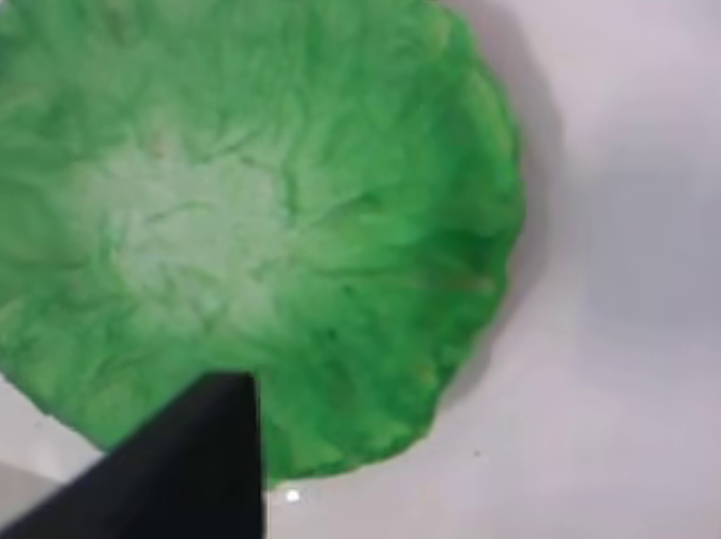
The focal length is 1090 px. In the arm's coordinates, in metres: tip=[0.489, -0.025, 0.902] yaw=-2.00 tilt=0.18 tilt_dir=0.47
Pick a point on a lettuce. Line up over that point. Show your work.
Lettuce: at (227, 174)
Going straight down, the gripper lands at: (581, 197)
Gap right in the image ≈ -0.071 m
Gap up in the image ≈ 0.006 m
Image right, in the arm's axes = (cos(yaw), sin(yaw)) = (cos(-2.00), sin(-2.00)) = (-0.416, -0.909)
Image up, in the arm's axes = (-sin(yaw), cos(yaw)) = (0.909, -0.416)
Move = gap right * image right + gap up * image up = -0.071 * (-0.416, -0.909) + 0.006 * (0.909, -0.416) = (0.035, 0.062) m
Goal = tip + move = (0.489, -0.025) + (0.035, 0.062) = (0.524, 0.037) m
Distance to move = sqrt(0.035^2 + 0.062^2) = 0.071 m
Already lined up (within 0.02 m)? 0.071 >= 0.02, so no
